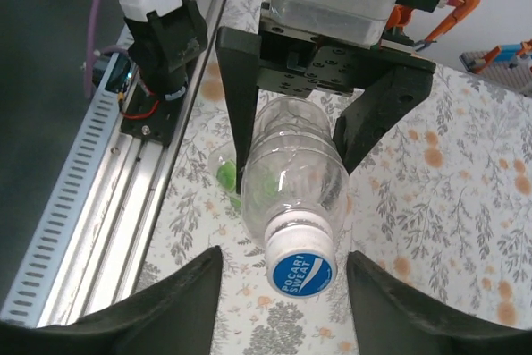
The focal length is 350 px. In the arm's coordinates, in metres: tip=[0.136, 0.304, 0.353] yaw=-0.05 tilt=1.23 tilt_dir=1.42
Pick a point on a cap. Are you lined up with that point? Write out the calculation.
Cap: at (299, 268)
Going straight down, the gripper lands at: (283, 258)
Offset right in the image ≈ 0.005 m
Offset up in the image ≈ -0.005 m
Image right, in the arm's axes = (cos(yaw), sin(yaw)) = (cos(-0.05), sin(-0.05)) = (0.999, -0.050)
Image up, in the arm's axes = (-sin(yaw), cos(yaw)) = (0.050, 0.999)
Move = offset right · image right + offset up · image up = 0.005 · (0.999, -0.050) + (-0.005) · (0.050, 0.999) = (0.005, -0.005) m
Goal = tip + move = (0.136, 0.304) + (0.005, -0.005) = (0.141, 0.299) m
Distance to move = √(0.005² + (-0.005)²) = 0.007 m
Lined up (within 0.02 m)? 0.007 < 0.02, so yes
